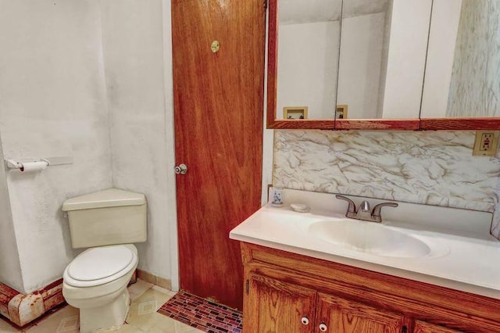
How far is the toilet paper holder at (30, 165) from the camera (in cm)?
142.9
